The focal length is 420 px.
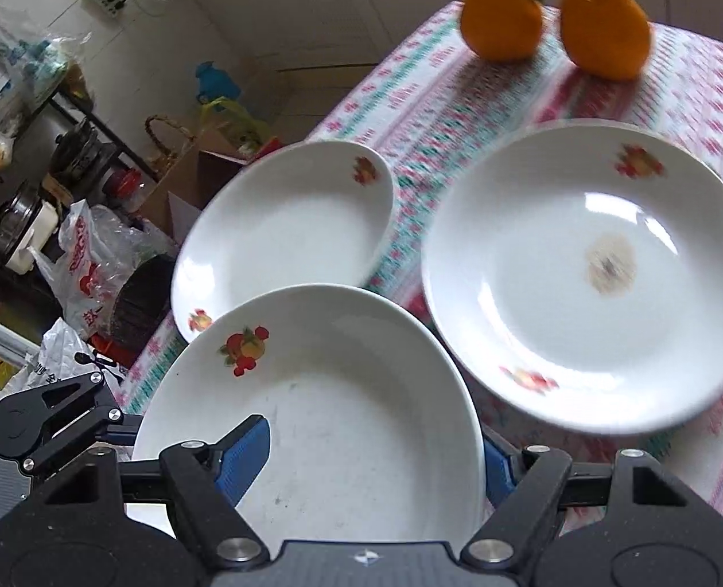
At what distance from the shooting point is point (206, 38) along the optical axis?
1.505 m

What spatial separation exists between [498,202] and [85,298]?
4.082 feet

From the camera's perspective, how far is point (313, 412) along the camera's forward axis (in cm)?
17.0

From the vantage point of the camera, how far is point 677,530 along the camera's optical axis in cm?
4.9

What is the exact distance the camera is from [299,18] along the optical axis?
4.205 feet

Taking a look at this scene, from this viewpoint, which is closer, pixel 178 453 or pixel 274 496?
pixel 178 453

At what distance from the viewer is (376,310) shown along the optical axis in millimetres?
156

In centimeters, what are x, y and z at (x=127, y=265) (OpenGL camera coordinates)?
(-65.8, 9.0, -107.7)

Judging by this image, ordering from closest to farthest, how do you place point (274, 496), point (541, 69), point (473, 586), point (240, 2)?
point (473, 586) → point (274, 496) → point (541, 69) → point (240, 2)

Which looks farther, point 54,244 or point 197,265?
point 54,244

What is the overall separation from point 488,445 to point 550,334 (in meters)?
0.114

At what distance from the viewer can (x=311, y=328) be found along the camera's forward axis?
17.7cm

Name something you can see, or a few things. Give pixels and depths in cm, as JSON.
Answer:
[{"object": "edge plate", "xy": [283, 221], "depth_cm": 33.1}]

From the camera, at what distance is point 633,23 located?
21.9 centimetres

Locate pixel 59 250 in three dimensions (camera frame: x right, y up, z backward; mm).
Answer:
(-923, 150, -1070)

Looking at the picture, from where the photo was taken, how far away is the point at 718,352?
141mm

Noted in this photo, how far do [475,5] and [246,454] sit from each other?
365 millimetres

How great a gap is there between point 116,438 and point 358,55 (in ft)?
4.807
